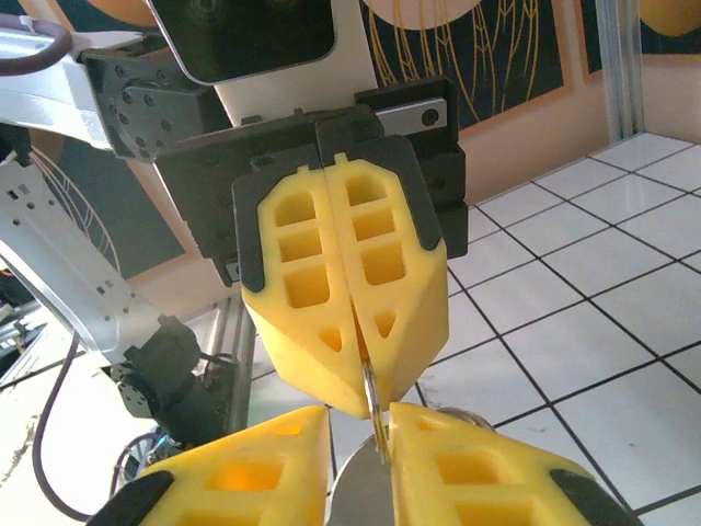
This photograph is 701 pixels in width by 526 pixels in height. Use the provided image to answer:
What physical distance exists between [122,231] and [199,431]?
1.323ft

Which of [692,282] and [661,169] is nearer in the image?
[692,282]

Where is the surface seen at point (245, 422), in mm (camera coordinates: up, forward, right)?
(-181, 504, -122)

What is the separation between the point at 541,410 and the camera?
36.9 centimetres

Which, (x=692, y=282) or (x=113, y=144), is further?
(x=692, y=282)

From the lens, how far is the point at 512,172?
76.5 cm

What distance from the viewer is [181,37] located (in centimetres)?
11.1

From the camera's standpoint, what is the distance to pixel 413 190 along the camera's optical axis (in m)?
0.116

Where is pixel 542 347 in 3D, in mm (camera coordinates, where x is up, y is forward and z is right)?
(-79, 425, 190)

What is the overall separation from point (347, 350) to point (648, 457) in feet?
1.057

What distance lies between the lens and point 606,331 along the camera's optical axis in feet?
1.347

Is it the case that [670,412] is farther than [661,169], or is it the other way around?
[661,169]

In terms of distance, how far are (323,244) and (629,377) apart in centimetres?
36.4

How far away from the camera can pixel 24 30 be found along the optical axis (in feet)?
0.835

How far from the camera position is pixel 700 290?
40.6cm

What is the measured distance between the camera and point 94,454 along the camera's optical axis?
0.564 meters

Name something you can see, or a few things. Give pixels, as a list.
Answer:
- keyring (376, 408)

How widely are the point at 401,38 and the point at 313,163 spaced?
61.9 cm
